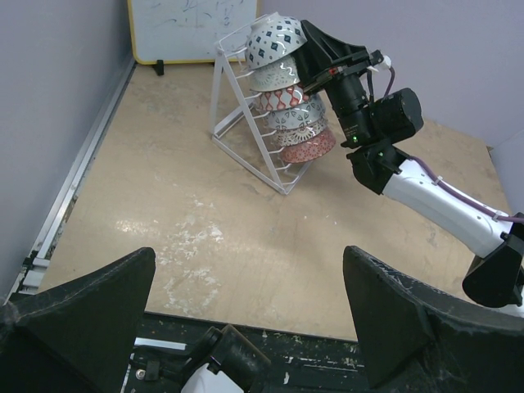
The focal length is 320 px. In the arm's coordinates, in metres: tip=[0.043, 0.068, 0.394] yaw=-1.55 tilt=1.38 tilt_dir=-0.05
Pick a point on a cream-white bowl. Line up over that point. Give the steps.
Cream-white bowl: at (277, 36)
Spot straight below the gripper: (166, 344)
Error right in the picture ≈ 0.081 m
Error up in the picture ≈ 0.412 m
Picture right, in the arm's axes = (cos(yaw), sin(yaw)) = (cos(-1.55), sin(-1.55)) = (0.021, -1.000)
Picture up, in the arm's axes = (-sin(yaw), cos(yaw)) = (1.000, 0.021)
Move = error right × picture right + error up × picture up = 0.081 × (0.021, -1.000) + 0.412 × (1.000, 0.021) = (0.414, -0.072) m
Target = tip + move = (0.043, 0.068) + (0.414, -0.072) = (0.457, -0.004) m
Length of the move = √(0.414² + (-0.072)²) = 0.420 m
Lined up before the move (within 0.02 m)? 0.420 ≥ 0.02, so no
